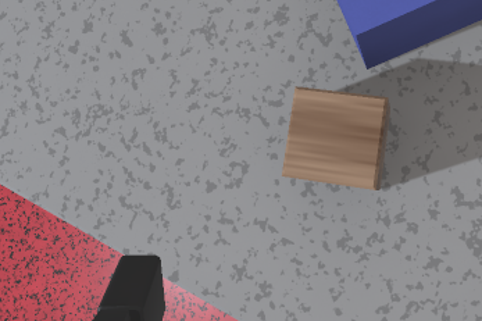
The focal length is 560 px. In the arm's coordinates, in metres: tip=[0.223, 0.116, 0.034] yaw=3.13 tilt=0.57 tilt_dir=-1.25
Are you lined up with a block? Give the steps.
Block: at (336, 138)
Going straight down, the gripper lands at: (369, 238)
Gap right in the image ≈ -0.008 m
Gap up in the image ≈ 0.036 m
Image right, in the arm's axes = (cos(yaw), sin(yaw)) = (cos(3.13), sin(3.13)) = (-1.000, 0.012)
Image up, in the arm's axes = (-sin(yaw), cos(yaw)) = (-0.012, -1.000)
Move = gap right × image right + gap up × image up = -0.008 × (-1.000, 0.012) + 0.036 × (-0.012, -1.000) = (0.008, -0.036) m
Goal = tip + move = (0.223, 0.116) + (0.008, -0.036) = (0.231, 0.080) m
Distance to move = √(0.008² + (-0.036)²) = 0.037 m
Lined up (within 0.02 m)? 0.037 ≥ 0.02, so no
